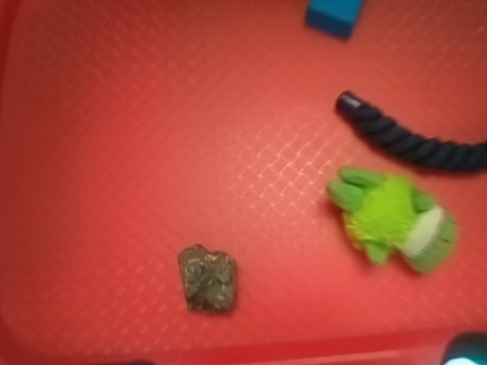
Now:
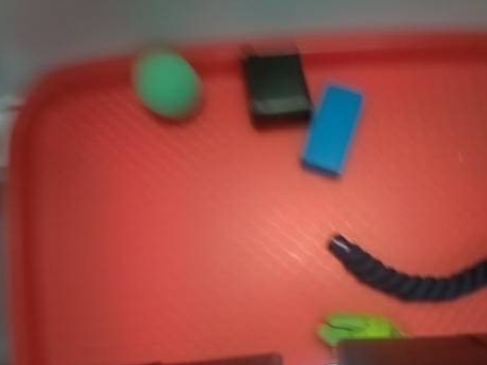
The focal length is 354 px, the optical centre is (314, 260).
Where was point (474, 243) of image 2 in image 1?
out of view
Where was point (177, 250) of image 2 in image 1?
[164, 106]
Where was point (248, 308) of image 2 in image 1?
[243, 173]
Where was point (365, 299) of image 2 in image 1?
[377, 168]
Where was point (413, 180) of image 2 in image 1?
[430, 46]
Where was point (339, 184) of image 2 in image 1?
[348, 44]
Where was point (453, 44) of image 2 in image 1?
out of view
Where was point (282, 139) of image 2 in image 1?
out of view
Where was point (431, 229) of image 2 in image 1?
[450, 98]
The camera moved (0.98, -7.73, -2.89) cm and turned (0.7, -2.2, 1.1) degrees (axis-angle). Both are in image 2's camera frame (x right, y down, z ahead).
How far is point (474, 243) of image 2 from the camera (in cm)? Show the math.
In image 1: out of view, so can't triangulate
Depth by eye ≈ 23.7 cm
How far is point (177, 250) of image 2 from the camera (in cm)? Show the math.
In image 1: (164, 106)
Lens distortion: small
Corrected for the turn = (164, 106) rotated by (-0.7, 2.2, -1.1) degrees = (178, 116)
Shift in y = 116 - 250 = -134 px
Pixels from centre = 116 - 260 = -144 px
Depth = (focal length · move down - pixels from centre · move ahead) / shift = (354 · (-7.73) - (-144) · (-2.89)) / (-134) = (-2736.42 - 416.16) / (-134) = -3152.58 / (-134) = 23.5 cm
